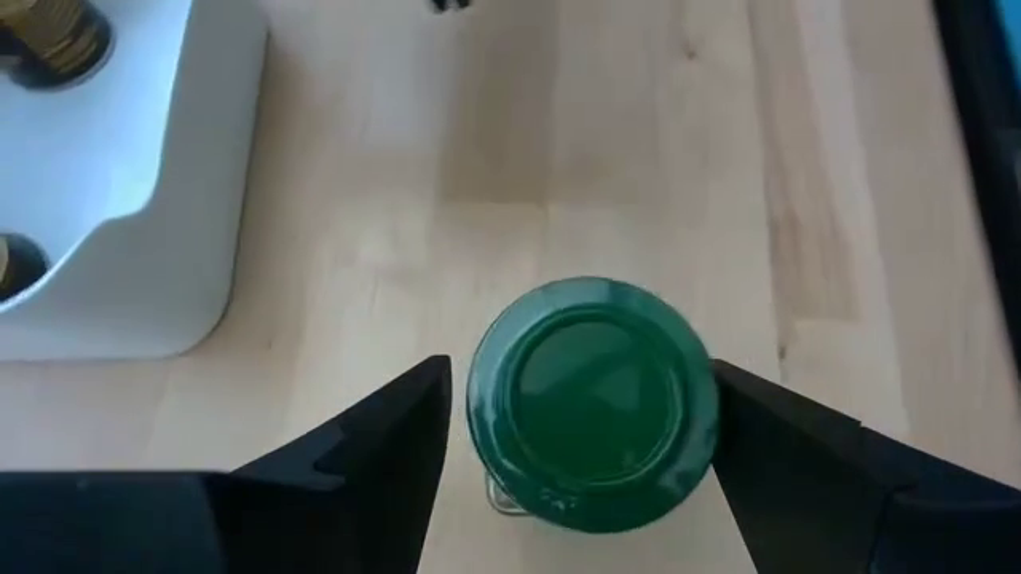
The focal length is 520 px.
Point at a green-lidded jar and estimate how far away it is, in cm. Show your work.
Location: (594, 399)
Endpoints: (592, 278), (592, 531)
Size in the image = 531 − 278 = 253 px
Actual size ≈ 4.1 cm
Depth = focal length × actual size ÷ size in the image = 520 × 4.1 ÷ 253 = 8.4 cm
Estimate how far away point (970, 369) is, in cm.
20.1
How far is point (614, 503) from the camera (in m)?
0.081
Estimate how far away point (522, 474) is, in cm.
8.3
